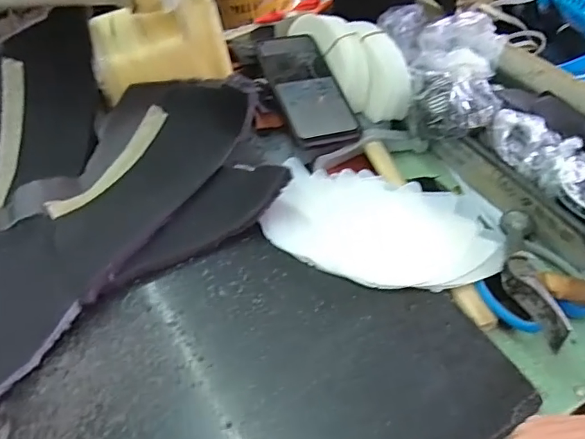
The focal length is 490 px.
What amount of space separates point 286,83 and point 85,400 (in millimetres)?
363

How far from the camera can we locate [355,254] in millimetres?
432

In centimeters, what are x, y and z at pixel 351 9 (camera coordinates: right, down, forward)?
(7.6, -27.1, 62.6)

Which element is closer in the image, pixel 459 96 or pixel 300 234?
pixel 300 234

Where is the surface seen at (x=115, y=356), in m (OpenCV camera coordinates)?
(-0.138, 0.106, 0.390)

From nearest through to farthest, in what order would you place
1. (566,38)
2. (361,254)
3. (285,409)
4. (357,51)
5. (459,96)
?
(285,409) < (361,254) < (459,96) < (357,51) < (566,38)

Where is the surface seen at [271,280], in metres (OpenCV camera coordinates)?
(-0.018, 0.053, 0.431)

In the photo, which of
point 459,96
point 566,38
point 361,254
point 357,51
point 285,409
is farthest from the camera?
point 566,38

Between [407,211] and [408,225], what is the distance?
0.018 meters

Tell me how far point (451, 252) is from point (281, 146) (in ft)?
0.724

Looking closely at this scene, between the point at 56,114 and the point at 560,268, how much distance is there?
0.556m

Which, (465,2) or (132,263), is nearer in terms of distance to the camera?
(132,263)

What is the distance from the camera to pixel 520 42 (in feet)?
3.348

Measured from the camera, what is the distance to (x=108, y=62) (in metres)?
0.465

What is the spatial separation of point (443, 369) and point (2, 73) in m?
0.530

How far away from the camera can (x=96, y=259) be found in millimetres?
433

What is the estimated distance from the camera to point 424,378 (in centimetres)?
36.7

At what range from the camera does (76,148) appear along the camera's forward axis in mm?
581

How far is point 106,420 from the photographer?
1.187ft

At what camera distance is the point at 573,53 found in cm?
98.4

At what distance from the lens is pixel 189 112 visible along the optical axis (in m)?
0.497

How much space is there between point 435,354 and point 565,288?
12.7 centimetres
